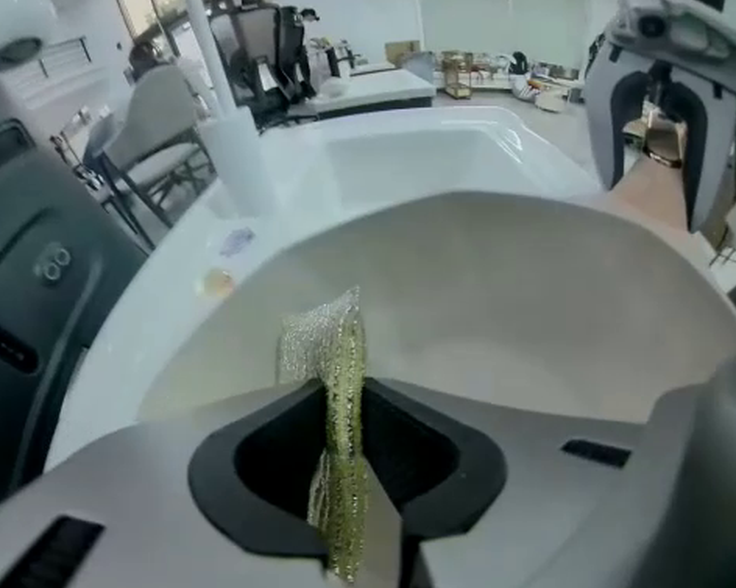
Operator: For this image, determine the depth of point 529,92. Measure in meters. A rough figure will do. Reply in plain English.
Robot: The camera is 2.64 meters from point 529,92.
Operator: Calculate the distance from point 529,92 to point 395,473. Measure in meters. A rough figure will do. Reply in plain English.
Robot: 4.86 meters
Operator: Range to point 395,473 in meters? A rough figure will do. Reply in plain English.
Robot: Maybe 0.08 meters.
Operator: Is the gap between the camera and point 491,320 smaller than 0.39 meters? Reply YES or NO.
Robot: YES
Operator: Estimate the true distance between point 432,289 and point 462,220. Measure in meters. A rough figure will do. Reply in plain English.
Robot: Looks like 0.05 meters.
